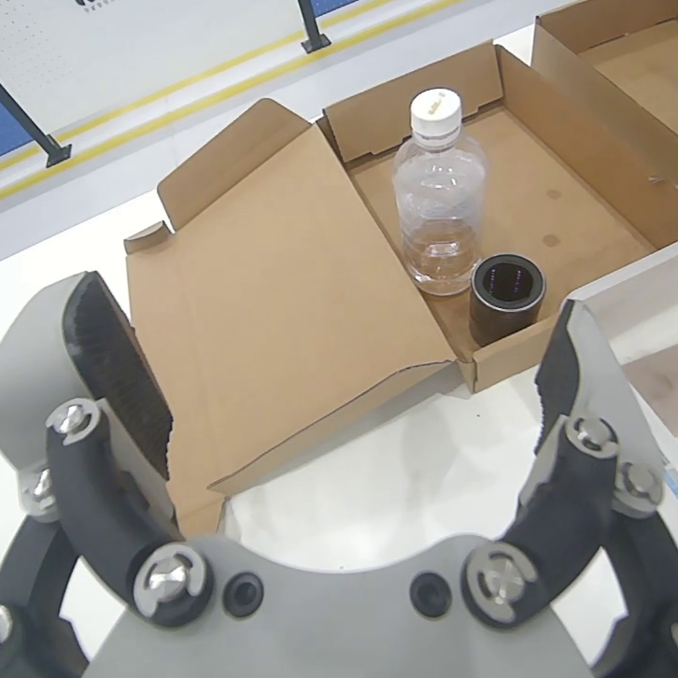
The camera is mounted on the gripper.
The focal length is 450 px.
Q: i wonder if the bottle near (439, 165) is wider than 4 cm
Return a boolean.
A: True
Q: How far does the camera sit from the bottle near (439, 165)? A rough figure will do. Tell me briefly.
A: The bottle near (439, 165) sits about 29 cm away.
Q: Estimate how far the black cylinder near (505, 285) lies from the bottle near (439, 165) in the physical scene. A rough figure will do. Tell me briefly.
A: Close to 11 cm.
